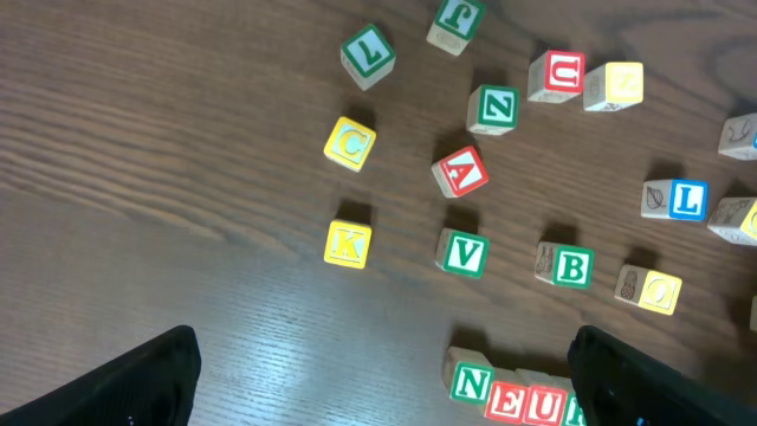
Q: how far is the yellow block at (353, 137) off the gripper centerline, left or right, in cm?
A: left by 2.0
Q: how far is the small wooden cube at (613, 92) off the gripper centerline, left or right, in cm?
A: right by 17.5
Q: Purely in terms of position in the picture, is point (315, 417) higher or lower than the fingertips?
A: lower
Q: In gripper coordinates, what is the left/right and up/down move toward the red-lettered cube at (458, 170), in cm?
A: right by 5.6 / down by 2.4
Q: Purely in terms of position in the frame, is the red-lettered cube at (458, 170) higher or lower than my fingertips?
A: higher
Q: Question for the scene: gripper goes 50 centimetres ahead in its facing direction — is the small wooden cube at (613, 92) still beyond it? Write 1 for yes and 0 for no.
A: 0
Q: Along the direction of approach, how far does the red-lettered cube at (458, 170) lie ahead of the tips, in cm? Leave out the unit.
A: 19.5
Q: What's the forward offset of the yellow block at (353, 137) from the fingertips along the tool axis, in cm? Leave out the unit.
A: 20.1
